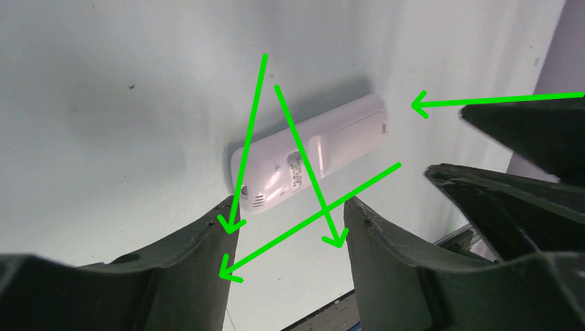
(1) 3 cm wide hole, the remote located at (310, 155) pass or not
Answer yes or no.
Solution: No
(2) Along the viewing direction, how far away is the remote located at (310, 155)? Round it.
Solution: 20 cm
